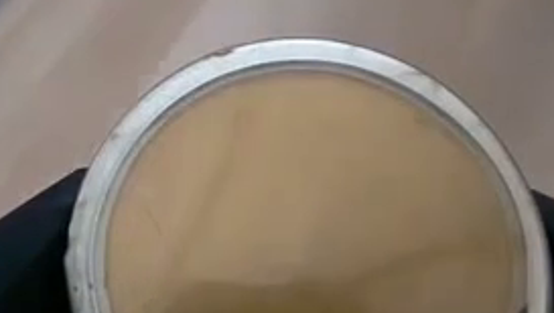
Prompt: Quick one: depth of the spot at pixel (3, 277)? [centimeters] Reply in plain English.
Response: It's about 6.8 cm away.

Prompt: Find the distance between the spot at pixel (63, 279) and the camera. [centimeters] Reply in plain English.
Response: Somewhere near 8.1 cm.

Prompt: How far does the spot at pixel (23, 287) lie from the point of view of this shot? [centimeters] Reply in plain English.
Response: 7.0 cm or so.

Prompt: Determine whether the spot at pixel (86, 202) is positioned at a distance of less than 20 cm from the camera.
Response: yes

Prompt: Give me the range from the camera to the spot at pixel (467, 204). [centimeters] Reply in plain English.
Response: Approximately 8.8 cm.

